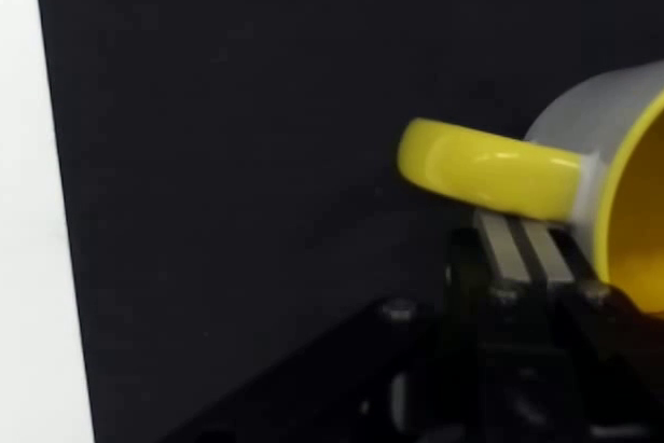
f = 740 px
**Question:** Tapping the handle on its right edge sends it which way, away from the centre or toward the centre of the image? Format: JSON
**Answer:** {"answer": "toward the centre"}

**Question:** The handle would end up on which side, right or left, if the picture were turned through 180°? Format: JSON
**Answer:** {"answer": "left"}

